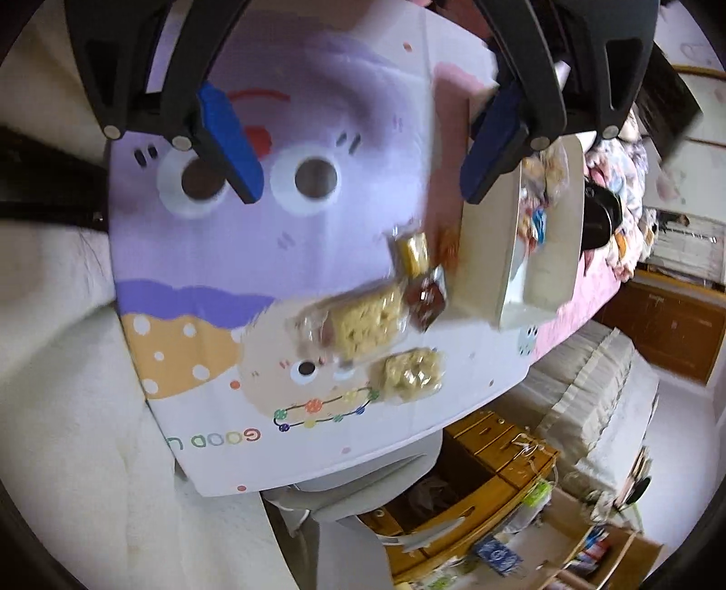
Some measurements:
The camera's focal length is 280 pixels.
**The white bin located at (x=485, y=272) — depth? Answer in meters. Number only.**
0.284

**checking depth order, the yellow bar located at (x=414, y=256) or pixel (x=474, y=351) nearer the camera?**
yellow bar located at (x=414, y=256)

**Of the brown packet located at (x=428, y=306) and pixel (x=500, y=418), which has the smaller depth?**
brown packet located at (x=428, y=306)

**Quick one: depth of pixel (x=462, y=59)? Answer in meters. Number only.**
0.284

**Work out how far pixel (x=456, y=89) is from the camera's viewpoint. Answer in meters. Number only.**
0.287

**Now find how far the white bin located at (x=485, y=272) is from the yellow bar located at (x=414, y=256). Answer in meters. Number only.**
0.083

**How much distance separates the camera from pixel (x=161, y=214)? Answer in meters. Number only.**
0.181

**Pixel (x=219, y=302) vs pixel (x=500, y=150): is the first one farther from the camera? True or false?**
True

